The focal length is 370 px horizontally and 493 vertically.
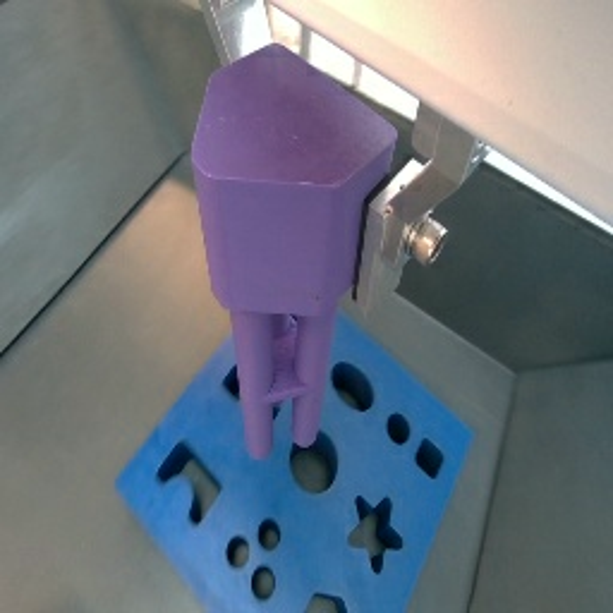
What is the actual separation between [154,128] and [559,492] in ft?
1.84

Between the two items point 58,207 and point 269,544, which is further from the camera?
point 58,207

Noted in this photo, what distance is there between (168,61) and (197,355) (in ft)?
0.97

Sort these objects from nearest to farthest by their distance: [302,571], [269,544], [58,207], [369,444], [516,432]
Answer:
1. [302,571]
2. [269,544]
3. [369,444]
4. [516,432]
5. [58,207]

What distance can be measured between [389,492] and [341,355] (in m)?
0.10

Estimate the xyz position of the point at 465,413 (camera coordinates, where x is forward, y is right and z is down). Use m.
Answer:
(0.411, 0.183, 0.088)

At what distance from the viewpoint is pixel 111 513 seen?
0.34 meters

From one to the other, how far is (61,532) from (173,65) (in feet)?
1.38

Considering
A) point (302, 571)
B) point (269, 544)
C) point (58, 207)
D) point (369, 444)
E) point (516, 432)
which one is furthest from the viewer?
point (58, 207)

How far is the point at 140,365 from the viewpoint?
0.40 m

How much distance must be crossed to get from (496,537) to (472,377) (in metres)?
0.13

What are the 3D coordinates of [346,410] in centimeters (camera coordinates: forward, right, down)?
(34.9, 4.3, 7.3)

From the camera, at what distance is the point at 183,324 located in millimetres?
428

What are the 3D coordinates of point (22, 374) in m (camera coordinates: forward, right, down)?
(0.389, -0.291, 0.054)

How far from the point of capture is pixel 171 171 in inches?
20.58

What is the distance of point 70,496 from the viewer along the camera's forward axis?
34.7cm

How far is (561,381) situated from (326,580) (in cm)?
29.3

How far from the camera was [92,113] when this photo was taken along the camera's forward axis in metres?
0.46

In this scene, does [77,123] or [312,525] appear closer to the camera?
[312,525]

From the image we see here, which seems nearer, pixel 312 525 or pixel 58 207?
pixel 312 525

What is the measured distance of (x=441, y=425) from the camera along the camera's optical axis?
0.35 metres

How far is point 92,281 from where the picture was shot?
441mm

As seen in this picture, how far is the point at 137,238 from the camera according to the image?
1.548 ft
